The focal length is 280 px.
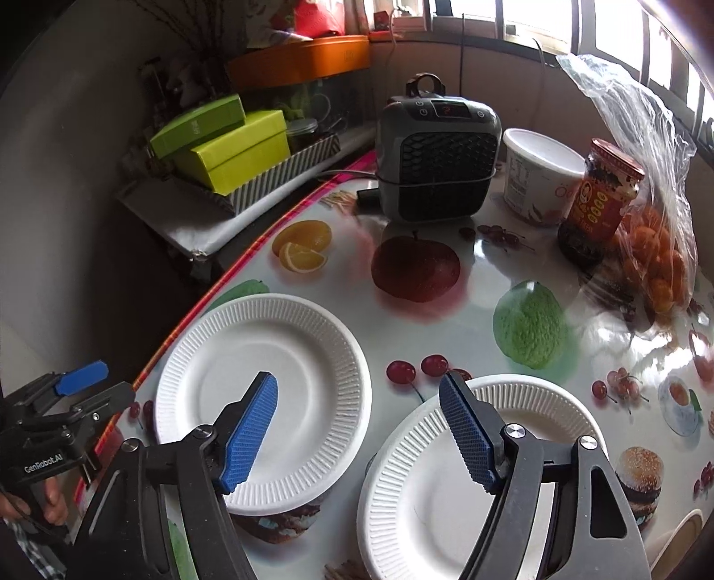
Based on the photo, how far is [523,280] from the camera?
225 mm

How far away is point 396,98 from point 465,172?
9.2cm

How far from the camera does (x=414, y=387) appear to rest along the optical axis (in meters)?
0.184

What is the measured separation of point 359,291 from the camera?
238 mm

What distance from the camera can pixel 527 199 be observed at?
0.844ft

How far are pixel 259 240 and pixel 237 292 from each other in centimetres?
7.7

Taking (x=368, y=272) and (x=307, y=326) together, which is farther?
(x=368, y=272)

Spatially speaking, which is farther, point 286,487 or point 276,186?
point 276,186

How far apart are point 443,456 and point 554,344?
133mm

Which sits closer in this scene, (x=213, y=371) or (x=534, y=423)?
(x=534, y=423)

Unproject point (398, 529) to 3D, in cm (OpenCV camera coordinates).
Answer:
(2.5, 13.3, 12.0)

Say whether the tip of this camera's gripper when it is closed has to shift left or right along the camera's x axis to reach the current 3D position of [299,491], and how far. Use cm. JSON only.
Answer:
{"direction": "left", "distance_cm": 3.5}

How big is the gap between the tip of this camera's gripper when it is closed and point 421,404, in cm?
5.8

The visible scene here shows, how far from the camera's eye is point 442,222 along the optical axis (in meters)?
0.282

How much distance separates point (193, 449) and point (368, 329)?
16.5cm

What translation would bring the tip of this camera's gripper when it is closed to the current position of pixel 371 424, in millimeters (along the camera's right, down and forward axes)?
(9, 45, 43)

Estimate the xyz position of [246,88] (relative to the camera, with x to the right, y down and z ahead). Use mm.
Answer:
(-227, -444, 405)

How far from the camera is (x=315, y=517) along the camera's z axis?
13.7cm

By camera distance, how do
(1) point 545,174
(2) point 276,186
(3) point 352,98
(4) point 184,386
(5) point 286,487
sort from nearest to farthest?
1. (5) point 286,487
2. (4) point 184,386
3. (1) point 545,174
4. (2) point 276,186
5. (3) point 352,98

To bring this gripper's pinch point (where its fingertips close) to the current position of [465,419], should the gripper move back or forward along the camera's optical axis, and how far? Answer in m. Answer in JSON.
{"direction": "back", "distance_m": 0.044}

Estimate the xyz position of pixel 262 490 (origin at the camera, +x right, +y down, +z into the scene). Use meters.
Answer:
(-0.059, 0.118, 0.137)

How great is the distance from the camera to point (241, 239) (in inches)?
14.68

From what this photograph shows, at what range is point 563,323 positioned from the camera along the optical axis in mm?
194

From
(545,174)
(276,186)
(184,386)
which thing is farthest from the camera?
(276,186)

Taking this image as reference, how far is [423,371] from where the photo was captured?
0.190 m

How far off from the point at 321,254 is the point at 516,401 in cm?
21.4

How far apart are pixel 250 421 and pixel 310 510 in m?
0.108
